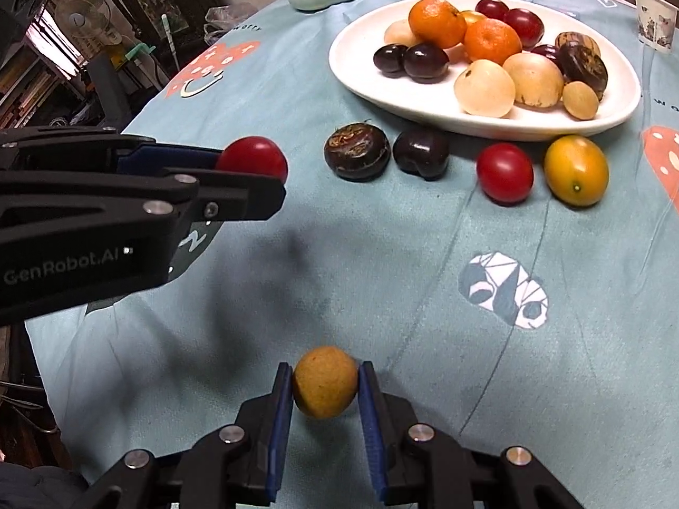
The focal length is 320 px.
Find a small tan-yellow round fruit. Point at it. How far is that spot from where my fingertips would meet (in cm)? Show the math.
Where the fingertips would meet: pixel (330, 379), depth ≈ 12.9 cm
Small tan-yellow round fruit: pixel (324, 388), depth ≈ 10.7 cm
Forward = object depth − fingertip depth = 10.7 − 12.9 = -2.2 cm
Right of the fingertips ≈ -0.2 cm
Down from the fingertips ≈ -0.3 cm
Straight-line distance = √(forward² + right² + down²) = √((-2.2)² + (-0.2)² + (-0.3)²) = 2.2 cm
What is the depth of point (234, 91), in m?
0.289
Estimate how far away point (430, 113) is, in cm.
14.7
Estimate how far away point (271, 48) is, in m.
0.315
